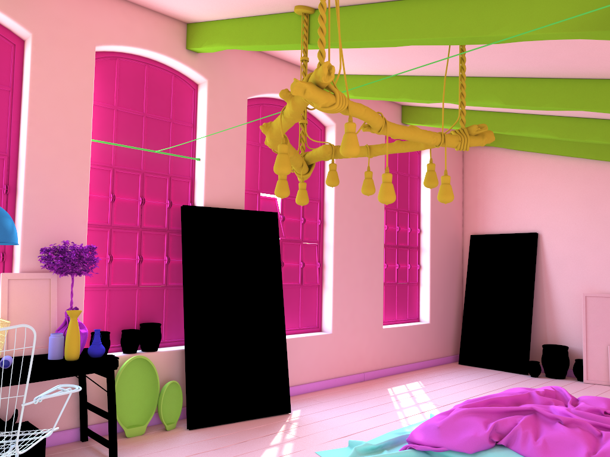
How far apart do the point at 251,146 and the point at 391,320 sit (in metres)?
3.61

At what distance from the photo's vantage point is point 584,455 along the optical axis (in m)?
3.69

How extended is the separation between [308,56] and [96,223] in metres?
2.96

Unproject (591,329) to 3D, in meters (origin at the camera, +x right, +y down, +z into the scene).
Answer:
(4.14, 1.38, 7.64)

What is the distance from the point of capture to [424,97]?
18.9ft

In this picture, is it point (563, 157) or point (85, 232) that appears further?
point (563, 157)

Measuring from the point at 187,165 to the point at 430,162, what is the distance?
3050mm

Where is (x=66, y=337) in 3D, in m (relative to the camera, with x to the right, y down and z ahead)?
(-1.85, 0.80, 4.09)

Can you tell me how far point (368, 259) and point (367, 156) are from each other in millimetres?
3916

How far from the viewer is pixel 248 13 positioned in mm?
4696

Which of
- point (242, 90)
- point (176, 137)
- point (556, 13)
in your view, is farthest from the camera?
point (242, 90)

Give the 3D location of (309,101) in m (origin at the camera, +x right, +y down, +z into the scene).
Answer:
(0.02, -0.66, 2.62)

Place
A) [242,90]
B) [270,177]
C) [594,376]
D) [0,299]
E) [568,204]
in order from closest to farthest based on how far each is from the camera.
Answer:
1. [0,299]
2. [242,90]
3. [270,177]
4. [594,376]
5. [568,204]

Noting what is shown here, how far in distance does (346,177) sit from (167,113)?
8.76ft

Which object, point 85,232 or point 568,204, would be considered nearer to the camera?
point 85,232

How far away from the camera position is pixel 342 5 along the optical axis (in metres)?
3.93

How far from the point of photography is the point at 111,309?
5.16 meters

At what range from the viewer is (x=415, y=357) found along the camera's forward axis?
829cm

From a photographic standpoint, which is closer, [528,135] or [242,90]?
[242,90]

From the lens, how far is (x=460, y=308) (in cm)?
927

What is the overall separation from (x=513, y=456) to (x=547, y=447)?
251 millimetres

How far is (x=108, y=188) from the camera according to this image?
17.0 ft

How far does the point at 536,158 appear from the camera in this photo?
8549mm
